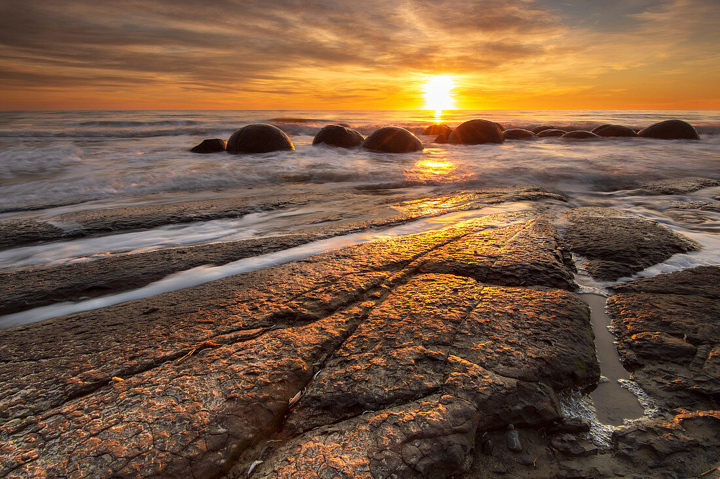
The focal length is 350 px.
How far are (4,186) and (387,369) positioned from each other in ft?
27.6

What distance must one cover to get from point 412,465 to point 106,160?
11215mm

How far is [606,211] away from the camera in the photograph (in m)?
4.02

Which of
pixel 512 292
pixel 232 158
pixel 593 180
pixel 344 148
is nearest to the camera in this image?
pixel 512 292

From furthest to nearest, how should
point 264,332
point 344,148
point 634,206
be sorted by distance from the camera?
point 344,148
point 634,206
point 264,332

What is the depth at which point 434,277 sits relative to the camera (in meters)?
2.21

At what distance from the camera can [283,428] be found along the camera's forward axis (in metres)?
1.20

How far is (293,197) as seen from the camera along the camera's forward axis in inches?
210

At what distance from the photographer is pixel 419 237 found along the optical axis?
9.97 feet

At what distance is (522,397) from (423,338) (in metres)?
0.43

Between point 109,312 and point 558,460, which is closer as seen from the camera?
point 558,460

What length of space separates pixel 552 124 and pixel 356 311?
30.7 metres

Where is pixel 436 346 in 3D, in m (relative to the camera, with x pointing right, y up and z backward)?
(0.33, -0.46, -1.52)

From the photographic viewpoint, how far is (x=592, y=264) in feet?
8.59

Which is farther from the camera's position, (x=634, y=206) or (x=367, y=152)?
(x=367, y=152)

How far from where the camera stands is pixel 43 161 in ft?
29.8

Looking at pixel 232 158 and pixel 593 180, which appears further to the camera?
pixel 232 158

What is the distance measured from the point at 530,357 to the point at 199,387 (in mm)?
1316

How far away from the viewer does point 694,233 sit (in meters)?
3.40

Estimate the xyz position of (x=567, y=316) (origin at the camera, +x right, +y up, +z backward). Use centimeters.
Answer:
(105, -39, -180)

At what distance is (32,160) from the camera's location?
364 inches

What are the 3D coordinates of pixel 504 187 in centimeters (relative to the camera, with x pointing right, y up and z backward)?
(240, 86, -586)

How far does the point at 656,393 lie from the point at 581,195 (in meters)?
5.19
